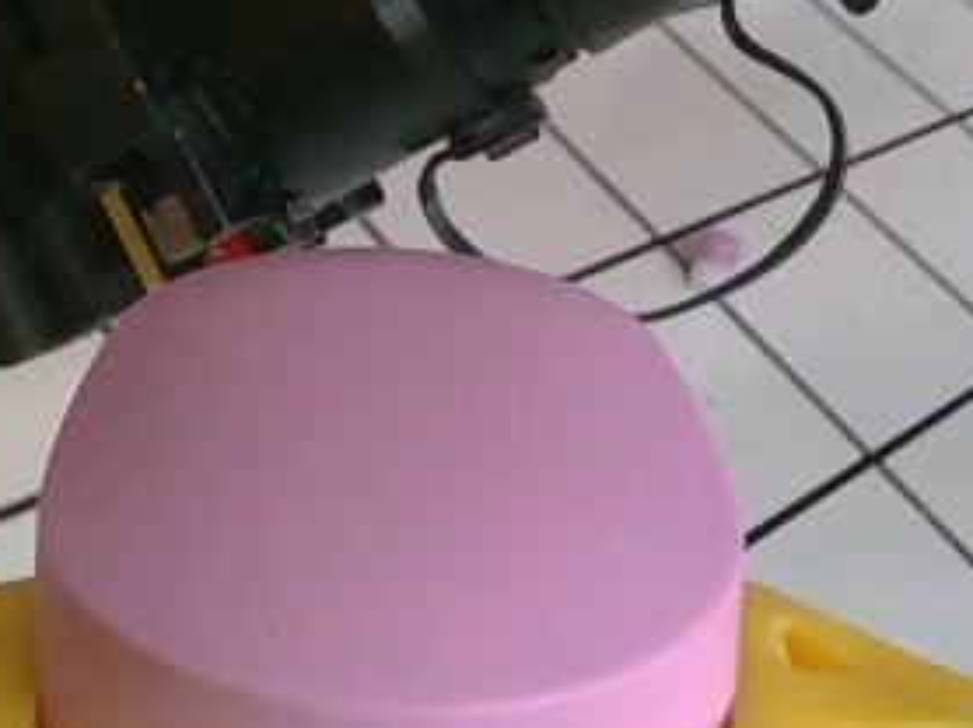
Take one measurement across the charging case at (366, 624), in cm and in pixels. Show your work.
True span ≈ 3.6 cm
Opposite edges: (36, 624), (740, 624)
Span in the image = 740 - 36 = 704 px
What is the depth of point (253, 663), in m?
0.064
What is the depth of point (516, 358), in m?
0.085
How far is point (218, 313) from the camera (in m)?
0.089
